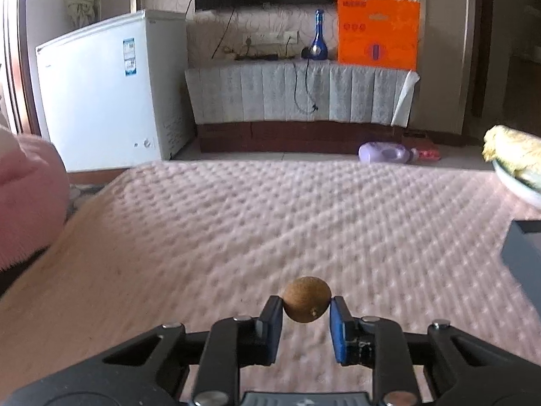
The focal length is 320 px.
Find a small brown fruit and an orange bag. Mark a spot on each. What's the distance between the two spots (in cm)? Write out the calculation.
Small brown fruit: at (308, 294), depth ≈ 15.6 cm
Orange bag: at (377, 29), depth ≈ 131.9 cm
Gap across the image ≈ 106.5 cm
Depth gap = 131.9 − 15.6 = 116.3 cm
Total distance = √(gap across the image² + depth gap²) = √(106.5² + 116.3²) = 157.7 cm
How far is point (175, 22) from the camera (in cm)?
143.1
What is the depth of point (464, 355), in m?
0.082
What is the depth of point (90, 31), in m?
1.118
